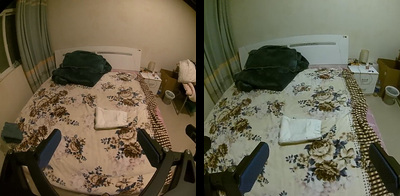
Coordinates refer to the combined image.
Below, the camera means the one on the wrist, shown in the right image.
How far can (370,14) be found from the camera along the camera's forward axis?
1.357 metres

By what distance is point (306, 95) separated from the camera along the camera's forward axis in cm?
133.0

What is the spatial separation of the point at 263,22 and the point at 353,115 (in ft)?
6.480

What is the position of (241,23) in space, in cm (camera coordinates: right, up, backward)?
(-114.4, 135.2, -166.0)

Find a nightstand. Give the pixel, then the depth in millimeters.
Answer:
[364,79], 1775 millimeters

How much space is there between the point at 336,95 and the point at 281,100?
0.599 m

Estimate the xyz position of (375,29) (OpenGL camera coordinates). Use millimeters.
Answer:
(1185, 1214, -1498)

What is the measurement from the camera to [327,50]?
6.096ft

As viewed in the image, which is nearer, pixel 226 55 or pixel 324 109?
pixel 324 109

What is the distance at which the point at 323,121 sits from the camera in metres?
1.004

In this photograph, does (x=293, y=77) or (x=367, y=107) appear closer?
(x=367, y=107)

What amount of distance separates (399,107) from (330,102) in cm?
160.8

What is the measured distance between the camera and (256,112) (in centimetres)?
118.7

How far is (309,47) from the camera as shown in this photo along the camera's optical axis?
1845 mm

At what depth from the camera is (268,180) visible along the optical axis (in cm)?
65.0

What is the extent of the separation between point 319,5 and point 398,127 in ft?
7.497

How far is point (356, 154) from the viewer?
70.7 centimetres

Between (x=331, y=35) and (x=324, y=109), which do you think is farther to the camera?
(x=331, y=35)
